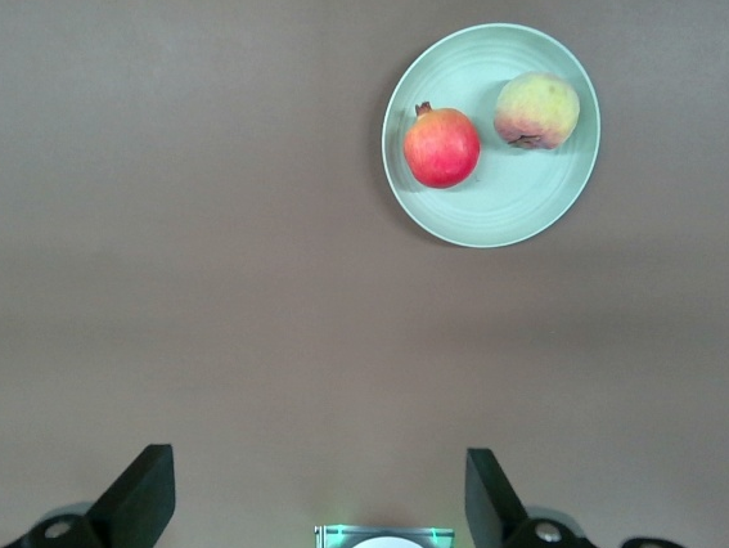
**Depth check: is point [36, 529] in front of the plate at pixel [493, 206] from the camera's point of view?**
Yes.

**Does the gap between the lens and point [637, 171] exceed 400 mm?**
Yes.

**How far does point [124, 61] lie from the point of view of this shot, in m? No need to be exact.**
Around 0.53 m.

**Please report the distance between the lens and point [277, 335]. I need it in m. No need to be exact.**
0.61 m from the camera.

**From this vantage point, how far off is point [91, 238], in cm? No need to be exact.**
58 cm.

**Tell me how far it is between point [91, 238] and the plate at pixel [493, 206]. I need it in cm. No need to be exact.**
Approximately 47 cm.

